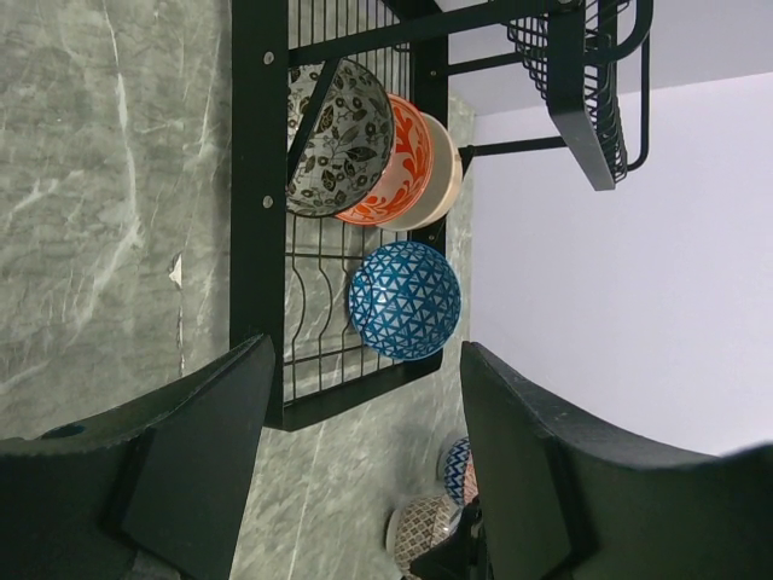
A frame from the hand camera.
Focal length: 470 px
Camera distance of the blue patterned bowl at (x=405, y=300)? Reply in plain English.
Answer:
Maybe 48.1 cm.
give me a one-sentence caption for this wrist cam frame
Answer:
A gripper reaches toward a black wire rack holding colorful patterned bowls on a gray marbled surface.
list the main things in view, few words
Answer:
bowls, black rack, gripper fingers, marbled surface, pale wall
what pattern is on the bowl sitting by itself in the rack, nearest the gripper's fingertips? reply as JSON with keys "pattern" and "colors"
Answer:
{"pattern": "triangles", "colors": ["blue", "white"]}
